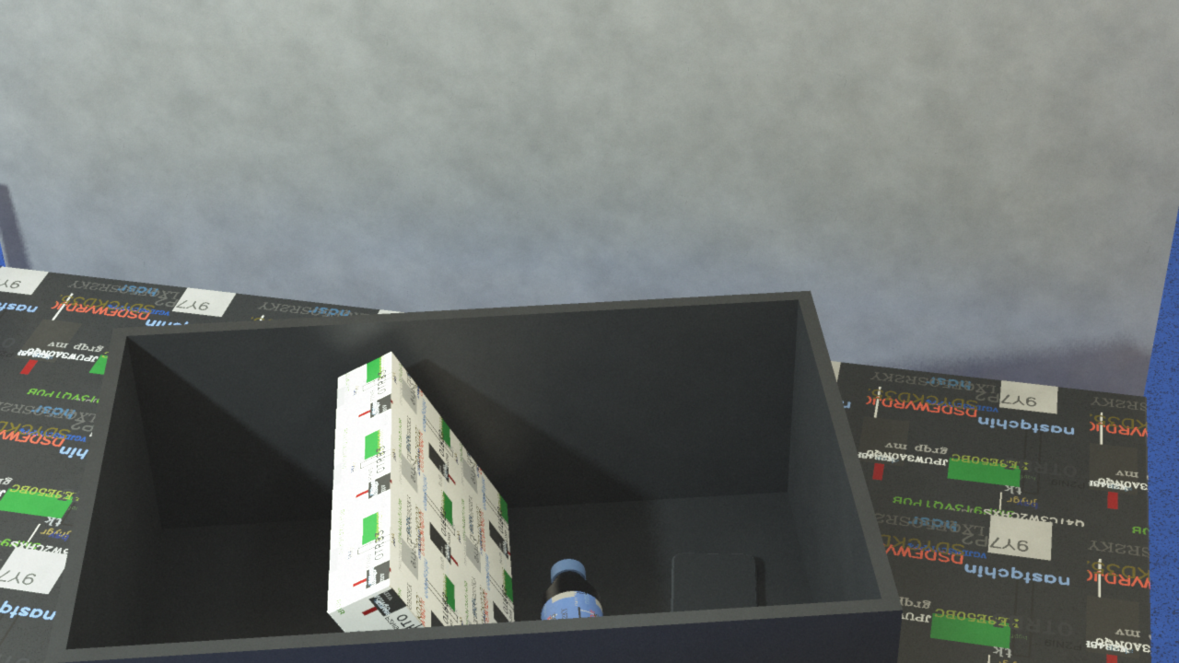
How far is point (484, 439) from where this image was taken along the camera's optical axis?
1.798 metres

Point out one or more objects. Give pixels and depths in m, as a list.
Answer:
- box (411,514): 1.578 m

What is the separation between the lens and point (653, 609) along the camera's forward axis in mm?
1736

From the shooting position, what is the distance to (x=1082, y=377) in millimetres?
2116

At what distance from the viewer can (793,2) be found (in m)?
1.937

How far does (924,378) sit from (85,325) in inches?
34.16

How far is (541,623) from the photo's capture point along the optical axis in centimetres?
141.4

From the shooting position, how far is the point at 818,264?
2.105 meters

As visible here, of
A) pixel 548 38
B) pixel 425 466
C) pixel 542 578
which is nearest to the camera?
pixel 425 466

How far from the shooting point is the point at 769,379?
5.847ft

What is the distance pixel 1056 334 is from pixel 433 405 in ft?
2.314

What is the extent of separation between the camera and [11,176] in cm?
226.4

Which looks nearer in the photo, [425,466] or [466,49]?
[425,466]

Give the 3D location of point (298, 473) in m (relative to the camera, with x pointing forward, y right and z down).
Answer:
(1.805, -0.261, 0.128)

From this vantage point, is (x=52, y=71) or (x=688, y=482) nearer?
(x=688, y=482)

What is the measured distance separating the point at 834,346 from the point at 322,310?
0.547 m

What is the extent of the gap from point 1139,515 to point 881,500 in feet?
0.766

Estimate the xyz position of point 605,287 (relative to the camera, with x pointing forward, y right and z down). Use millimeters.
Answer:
(2180, 18, -47)
